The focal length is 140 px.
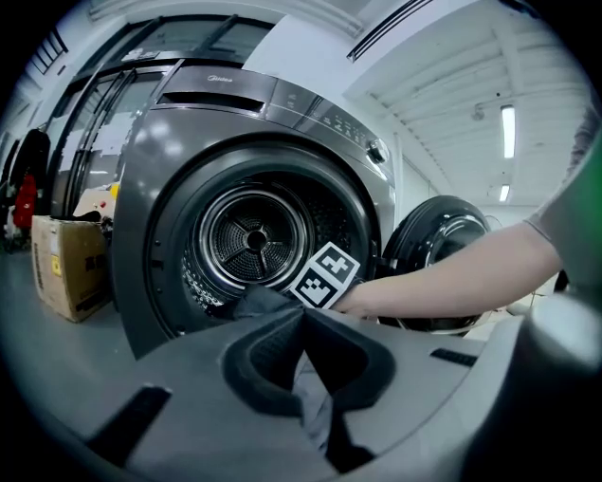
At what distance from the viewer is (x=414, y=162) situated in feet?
7.17

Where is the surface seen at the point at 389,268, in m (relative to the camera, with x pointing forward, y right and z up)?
(0.310, 0.212, -0.066)

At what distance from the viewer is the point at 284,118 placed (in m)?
0.20

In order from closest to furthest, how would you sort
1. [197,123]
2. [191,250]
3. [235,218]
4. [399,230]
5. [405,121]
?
[197,123] < [399,230] < [191,250] < [235,218] < [405,121]

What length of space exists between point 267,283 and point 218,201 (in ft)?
1.49

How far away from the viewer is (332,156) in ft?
0.81

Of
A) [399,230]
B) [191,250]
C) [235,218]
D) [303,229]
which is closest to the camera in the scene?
[399,230]

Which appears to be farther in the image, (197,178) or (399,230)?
(399,230)

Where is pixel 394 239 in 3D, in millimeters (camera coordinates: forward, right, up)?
(307, 225, 3)

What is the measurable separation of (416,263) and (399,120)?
2.69 m

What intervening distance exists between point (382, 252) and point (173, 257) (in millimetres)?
435

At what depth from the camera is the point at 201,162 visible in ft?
0.55

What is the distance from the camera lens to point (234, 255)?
2.090 feet

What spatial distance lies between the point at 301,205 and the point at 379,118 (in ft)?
7.07

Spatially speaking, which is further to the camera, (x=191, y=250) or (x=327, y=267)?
(x=191, y=250)

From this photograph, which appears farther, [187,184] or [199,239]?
[199,239]

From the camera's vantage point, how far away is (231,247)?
63.0cm

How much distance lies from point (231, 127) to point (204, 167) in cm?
7.2

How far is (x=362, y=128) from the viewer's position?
0.918 feet

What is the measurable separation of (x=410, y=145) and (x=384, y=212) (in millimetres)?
2898

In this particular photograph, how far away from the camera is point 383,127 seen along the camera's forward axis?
159.7 centimetres

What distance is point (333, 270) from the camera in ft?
0.65

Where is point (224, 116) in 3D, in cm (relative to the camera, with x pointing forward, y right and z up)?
(15.9, -11.7, 18.8)
